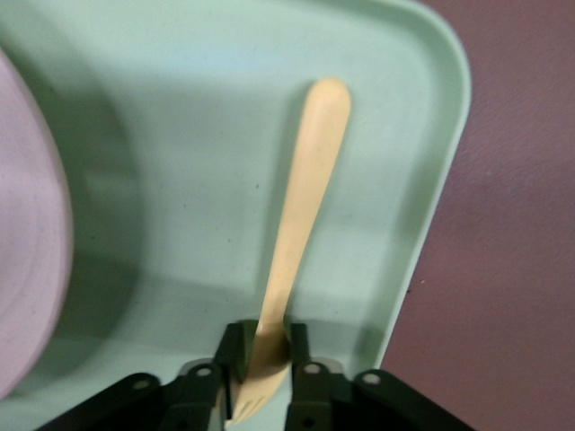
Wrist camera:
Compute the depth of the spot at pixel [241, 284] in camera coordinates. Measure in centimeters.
About 15.2 cm.
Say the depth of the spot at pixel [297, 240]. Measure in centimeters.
That's 14.0 cm.
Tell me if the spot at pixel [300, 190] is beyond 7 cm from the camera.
Yes
